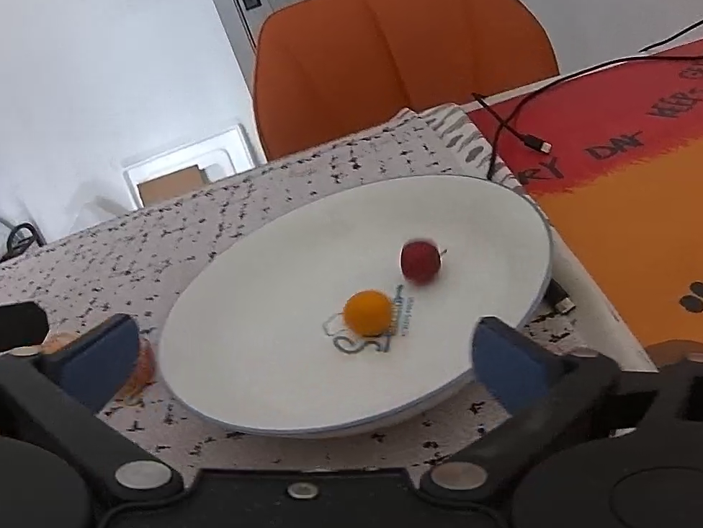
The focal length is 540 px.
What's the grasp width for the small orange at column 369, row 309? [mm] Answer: 25 mm
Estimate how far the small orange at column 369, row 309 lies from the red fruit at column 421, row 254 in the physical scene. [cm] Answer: 4.6 cm
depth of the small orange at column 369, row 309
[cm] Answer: 26.3 cm
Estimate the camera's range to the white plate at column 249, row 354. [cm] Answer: 28.3 cm
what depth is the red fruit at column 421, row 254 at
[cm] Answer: 28.6 cm
